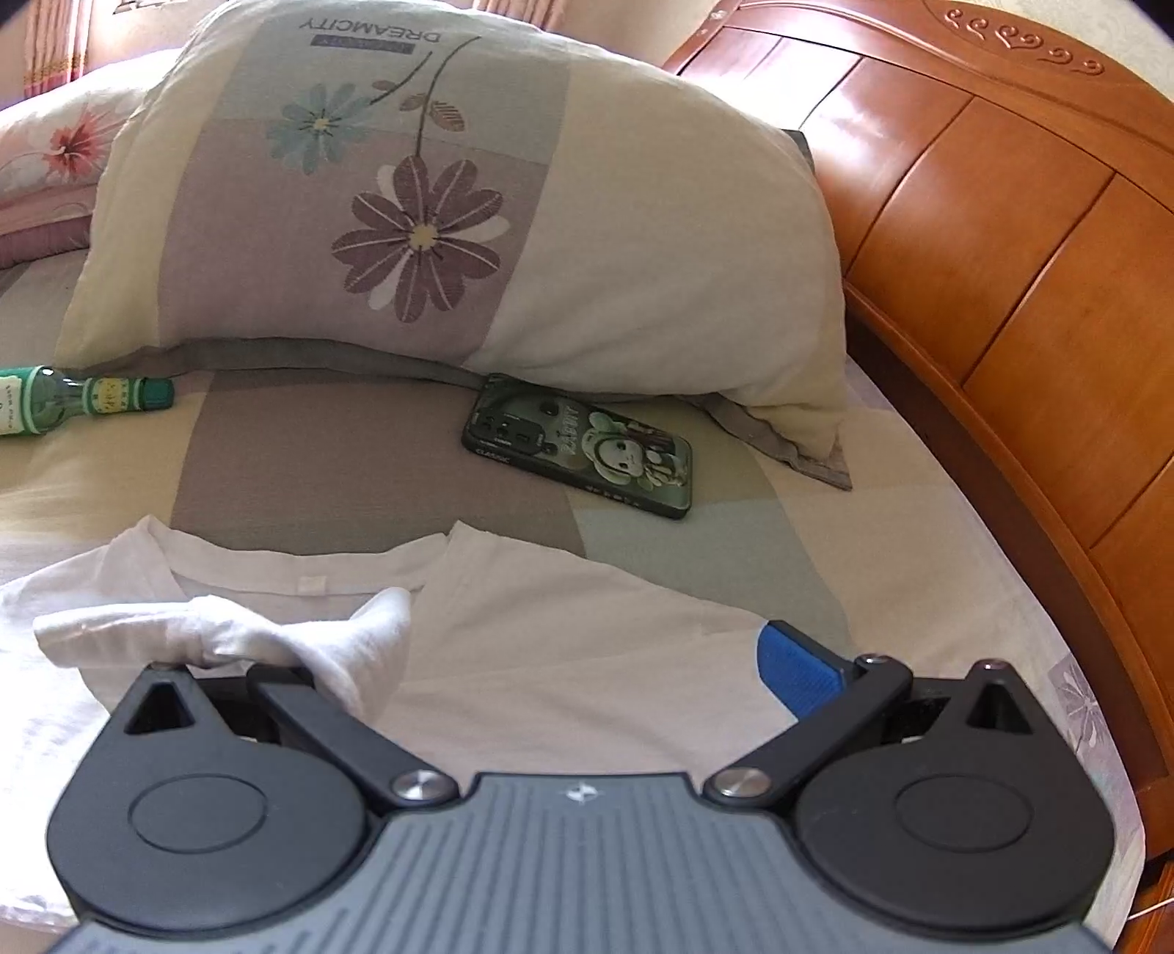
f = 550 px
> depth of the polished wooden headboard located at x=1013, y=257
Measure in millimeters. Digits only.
458
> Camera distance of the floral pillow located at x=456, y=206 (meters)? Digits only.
0.296
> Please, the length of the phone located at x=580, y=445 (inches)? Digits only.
6.3
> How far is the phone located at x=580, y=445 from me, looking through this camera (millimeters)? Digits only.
368
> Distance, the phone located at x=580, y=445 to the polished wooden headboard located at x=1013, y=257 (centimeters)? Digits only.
58.9
